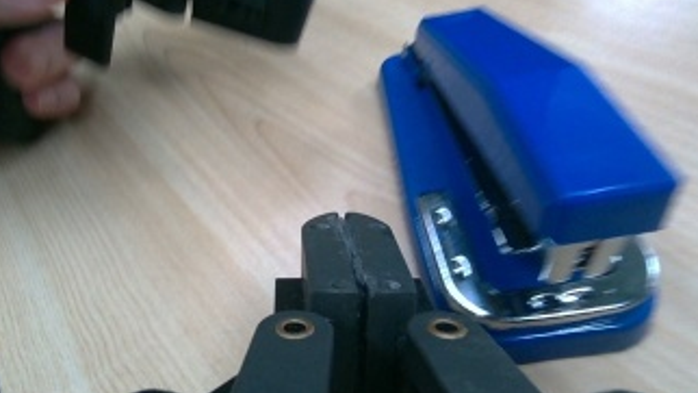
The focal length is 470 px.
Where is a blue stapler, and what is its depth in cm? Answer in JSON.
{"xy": [540, 183], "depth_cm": 9.2}
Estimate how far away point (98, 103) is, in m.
0.231
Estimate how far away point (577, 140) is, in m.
0.095
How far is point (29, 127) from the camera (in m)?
0.208
